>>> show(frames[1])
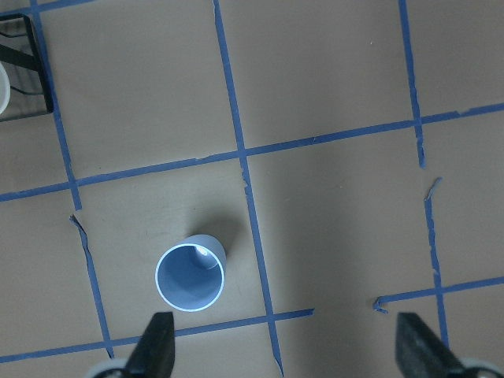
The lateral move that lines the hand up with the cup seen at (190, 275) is 101 mm left.
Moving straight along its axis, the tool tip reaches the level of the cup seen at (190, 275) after 322 mm.
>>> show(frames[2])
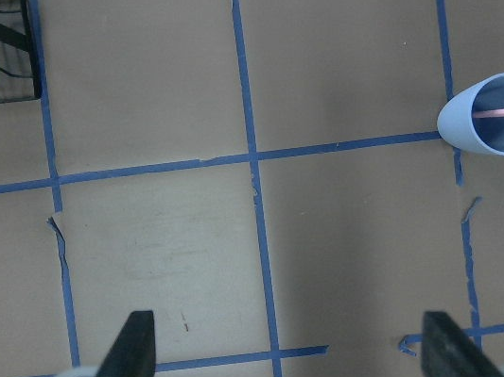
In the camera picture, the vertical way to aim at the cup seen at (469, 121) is up.
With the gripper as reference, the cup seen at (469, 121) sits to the right.
